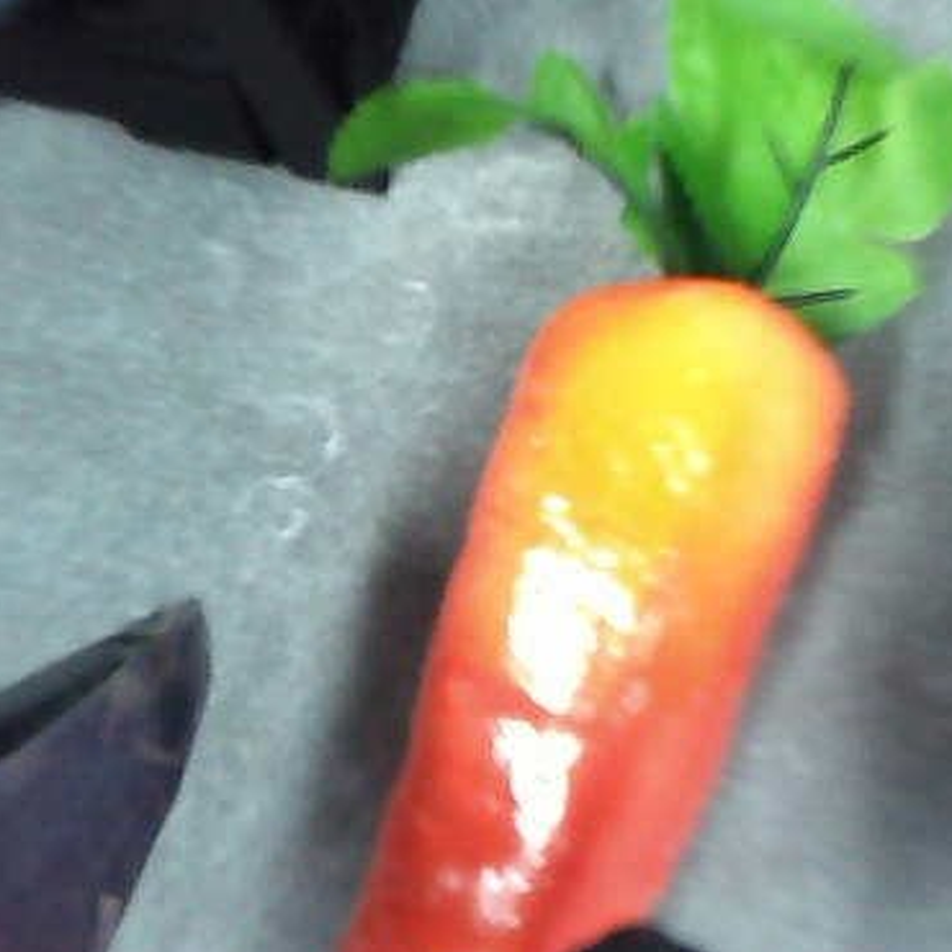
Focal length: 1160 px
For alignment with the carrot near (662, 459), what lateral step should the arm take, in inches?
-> Right by 0.2 inches.
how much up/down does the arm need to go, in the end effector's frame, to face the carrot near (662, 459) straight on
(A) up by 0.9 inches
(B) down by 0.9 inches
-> (A) up by 0.9 inches
